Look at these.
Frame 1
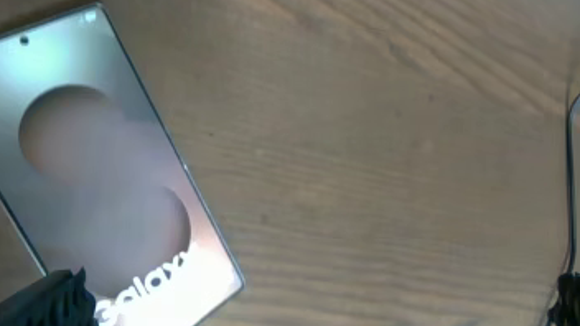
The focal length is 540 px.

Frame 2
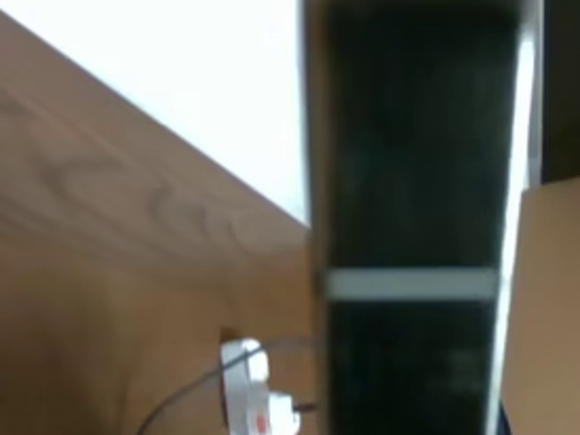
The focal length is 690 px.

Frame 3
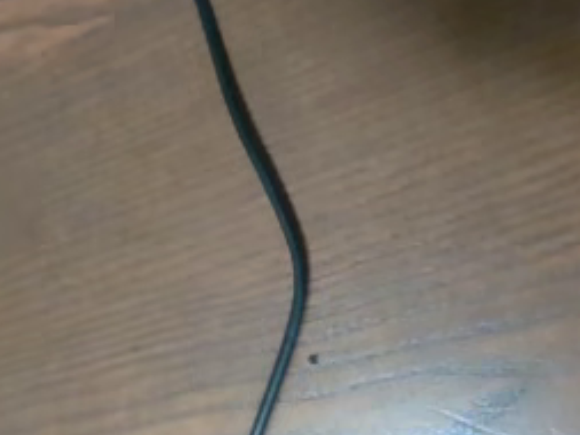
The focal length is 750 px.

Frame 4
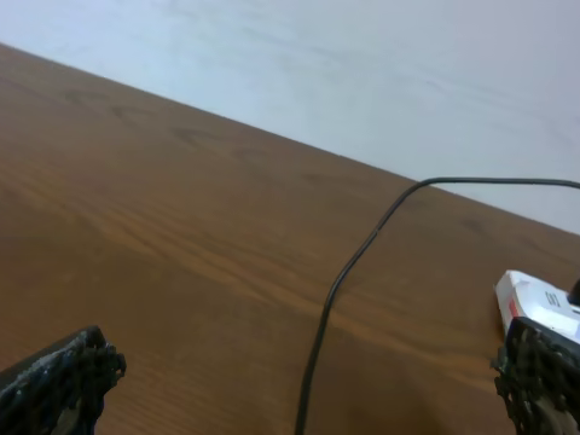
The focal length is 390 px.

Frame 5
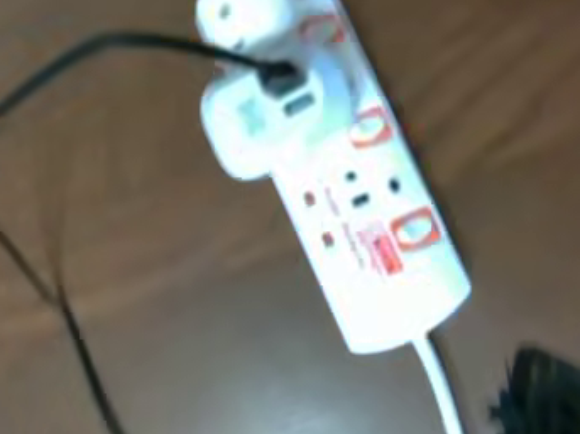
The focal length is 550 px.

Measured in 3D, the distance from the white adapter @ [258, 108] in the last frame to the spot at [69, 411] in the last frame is 23 centimetres.
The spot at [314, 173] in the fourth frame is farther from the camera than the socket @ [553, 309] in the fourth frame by 22 centimetres.
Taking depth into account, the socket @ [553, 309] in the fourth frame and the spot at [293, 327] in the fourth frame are 21 centimetres apart.
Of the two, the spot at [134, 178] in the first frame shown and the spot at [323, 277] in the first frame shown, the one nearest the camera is the spot at [134, 178] in the first frame shown.
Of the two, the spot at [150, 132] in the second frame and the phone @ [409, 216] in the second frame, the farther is the spot at [150, 132] in the second frame.
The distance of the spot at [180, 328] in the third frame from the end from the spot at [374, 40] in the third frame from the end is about 13 centimetres.
